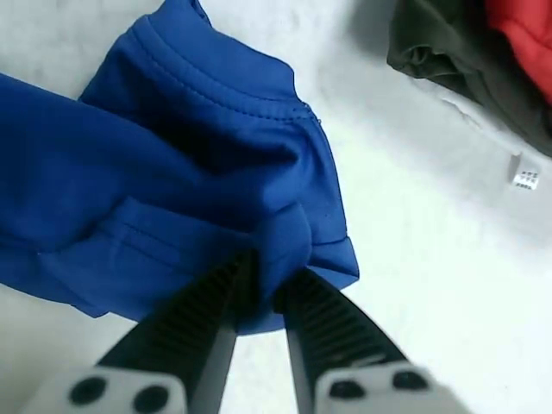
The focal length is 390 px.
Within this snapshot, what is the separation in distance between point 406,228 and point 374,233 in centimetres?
1.8

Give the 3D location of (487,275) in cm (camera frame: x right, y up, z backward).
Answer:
(12.1, -4.1, -22.0)

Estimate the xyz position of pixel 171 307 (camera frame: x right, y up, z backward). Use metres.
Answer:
(-0.027, -0.028, -0.105)

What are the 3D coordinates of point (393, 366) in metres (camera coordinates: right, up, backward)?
(0.025, -0.034, -0.080)

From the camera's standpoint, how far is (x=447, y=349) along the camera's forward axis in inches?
8.72

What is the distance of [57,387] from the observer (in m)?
0.073

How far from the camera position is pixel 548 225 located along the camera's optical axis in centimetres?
22.0

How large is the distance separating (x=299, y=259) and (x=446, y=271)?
4.91 inches

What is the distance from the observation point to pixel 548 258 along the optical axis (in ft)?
0.726

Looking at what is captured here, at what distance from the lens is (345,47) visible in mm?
206

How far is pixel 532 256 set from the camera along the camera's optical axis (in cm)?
22.0

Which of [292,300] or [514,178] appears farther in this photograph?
[514,178]

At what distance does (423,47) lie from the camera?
0.173 meters

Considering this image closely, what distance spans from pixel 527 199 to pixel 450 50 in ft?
0.361

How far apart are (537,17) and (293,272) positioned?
130 millimetres

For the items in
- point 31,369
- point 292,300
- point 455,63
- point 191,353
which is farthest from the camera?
point 31,369

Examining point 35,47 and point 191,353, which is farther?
point 35,47

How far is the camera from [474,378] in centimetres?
22.4

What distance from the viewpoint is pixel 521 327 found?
0.732 feet

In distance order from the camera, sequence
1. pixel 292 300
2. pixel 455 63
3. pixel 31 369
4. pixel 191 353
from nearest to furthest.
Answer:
pixel 191 353, pixel 292 300, pixel 455 63, pixel 31 369

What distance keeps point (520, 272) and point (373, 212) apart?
0.091m

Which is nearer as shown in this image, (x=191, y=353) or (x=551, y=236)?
(x=191, y=353)

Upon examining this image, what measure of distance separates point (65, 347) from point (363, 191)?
0.179 metres
